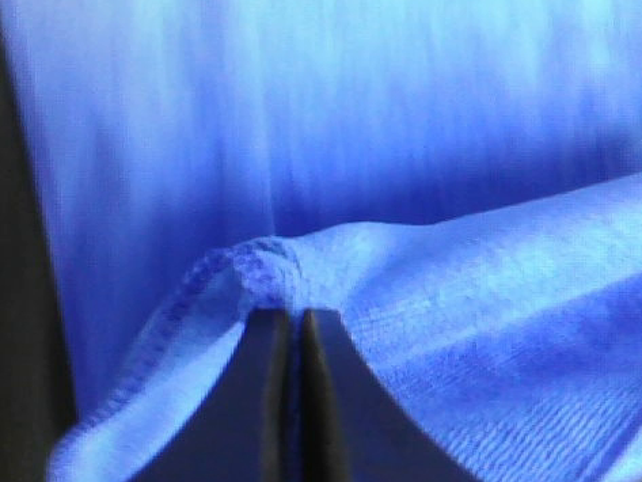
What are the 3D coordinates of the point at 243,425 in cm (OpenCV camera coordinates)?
(-0.9, 2.2, 8.2)

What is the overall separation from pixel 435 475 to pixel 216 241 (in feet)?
0.504

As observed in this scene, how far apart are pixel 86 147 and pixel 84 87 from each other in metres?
0.019

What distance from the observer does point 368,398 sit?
3.52 inches

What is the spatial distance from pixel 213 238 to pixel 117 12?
0.258 ft

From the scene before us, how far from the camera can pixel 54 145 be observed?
198 mm

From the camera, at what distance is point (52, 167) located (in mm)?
198

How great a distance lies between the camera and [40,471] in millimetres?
199

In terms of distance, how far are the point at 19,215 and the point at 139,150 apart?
0.040 m

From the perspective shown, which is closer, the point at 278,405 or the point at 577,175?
the point at 278,405

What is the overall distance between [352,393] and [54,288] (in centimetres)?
13.9

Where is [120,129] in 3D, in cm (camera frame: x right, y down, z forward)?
(-6.3, -3.5, 20.6)

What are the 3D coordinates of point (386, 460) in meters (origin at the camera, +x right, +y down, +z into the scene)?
(0.007, 0.024, 0.076)

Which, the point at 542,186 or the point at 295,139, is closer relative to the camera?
the point at 295,139

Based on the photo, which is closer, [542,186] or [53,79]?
[53,79]

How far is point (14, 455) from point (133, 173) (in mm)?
89

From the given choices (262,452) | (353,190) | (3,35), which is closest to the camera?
(262,452)

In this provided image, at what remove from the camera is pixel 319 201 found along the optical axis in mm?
236

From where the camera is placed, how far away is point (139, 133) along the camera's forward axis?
20.9cm

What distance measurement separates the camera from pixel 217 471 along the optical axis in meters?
0.072

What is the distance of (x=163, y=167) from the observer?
0.212 metres

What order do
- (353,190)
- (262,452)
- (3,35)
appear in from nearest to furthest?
(262,452) → (3,35) → (353,190)

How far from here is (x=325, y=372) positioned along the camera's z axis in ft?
0.311
